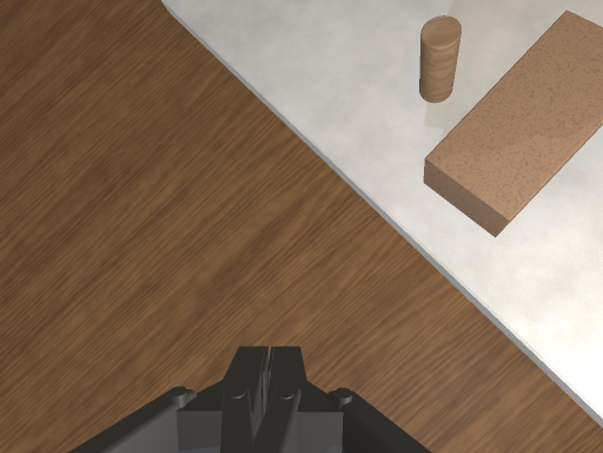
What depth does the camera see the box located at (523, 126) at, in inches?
Depth: 9.9 inches.
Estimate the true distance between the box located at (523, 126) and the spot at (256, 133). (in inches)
It comes to 35.1 inches.
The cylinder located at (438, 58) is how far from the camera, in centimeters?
Its depth is about 27.0 centimeters.
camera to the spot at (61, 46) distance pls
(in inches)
Estimated at 54.5 inches.
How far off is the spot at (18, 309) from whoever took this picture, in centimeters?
The depth is 113.7 centimeters.
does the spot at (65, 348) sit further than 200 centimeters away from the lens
no
